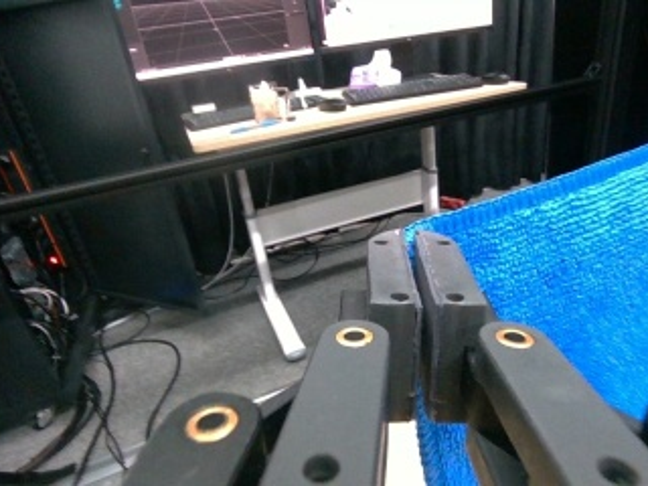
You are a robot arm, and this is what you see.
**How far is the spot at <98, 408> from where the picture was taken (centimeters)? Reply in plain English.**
The spot at <98, 408> has a depth from the camera of 138.1 cm.

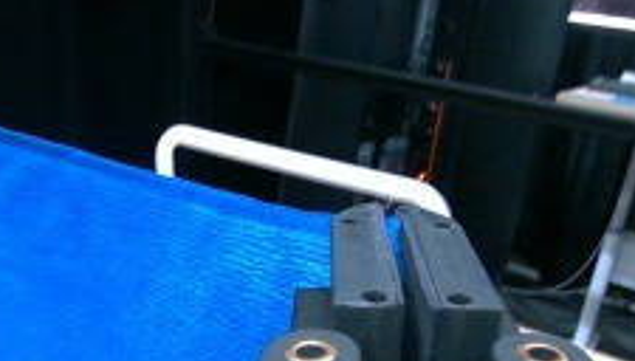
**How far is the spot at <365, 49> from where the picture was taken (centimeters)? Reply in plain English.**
The spot at <365, 49> has a depth from the camera of 168.4 cm.

